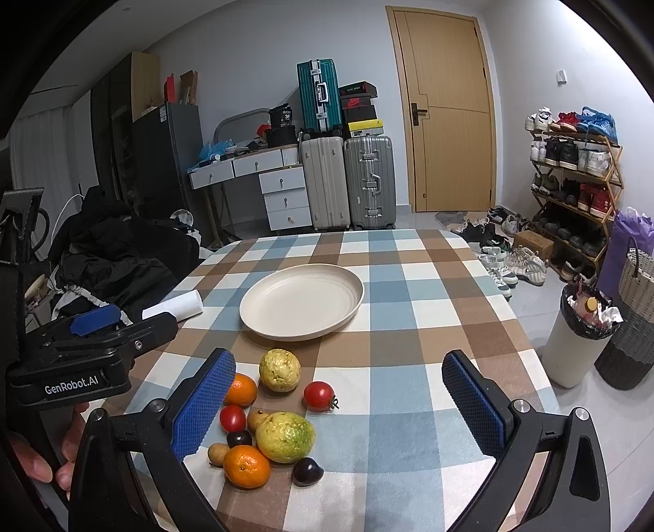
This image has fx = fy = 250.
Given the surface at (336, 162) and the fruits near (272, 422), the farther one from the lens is the surface at (336, 162).
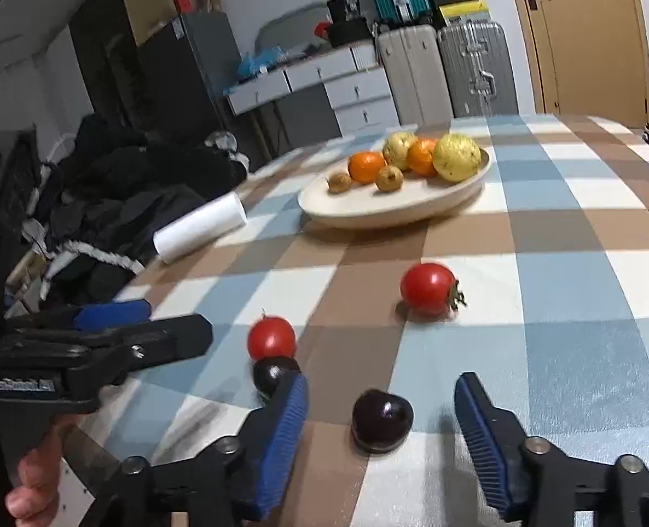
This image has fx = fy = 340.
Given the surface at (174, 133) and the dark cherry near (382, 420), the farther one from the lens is the surface at (174, 133).
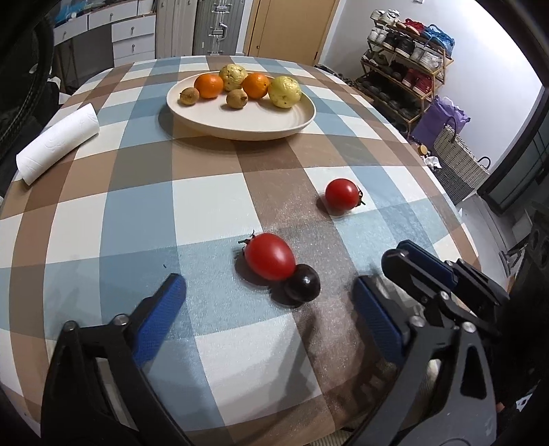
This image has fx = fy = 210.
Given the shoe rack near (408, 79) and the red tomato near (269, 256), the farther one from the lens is the shoe rack.
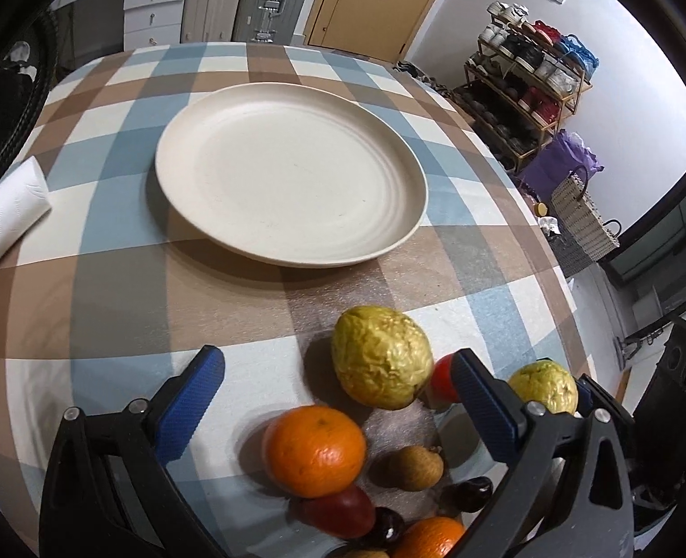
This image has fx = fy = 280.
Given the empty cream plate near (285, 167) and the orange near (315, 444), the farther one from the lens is the empty cream plate.
